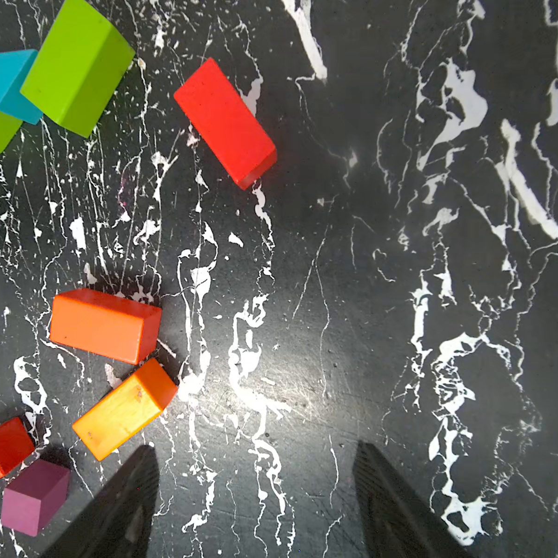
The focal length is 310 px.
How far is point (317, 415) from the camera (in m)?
0.22
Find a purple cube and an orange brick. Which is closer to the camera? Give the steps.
Purple cube: at (36, 491), depth ~ 22.4 cm
Orange brick: at (142, 398), depth ~ 19.9 cm
Compare the depths: 19.9 < 22.4
Answer: orange brick
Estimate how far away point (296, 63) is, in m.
0.19
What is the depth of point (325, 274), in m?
0.21
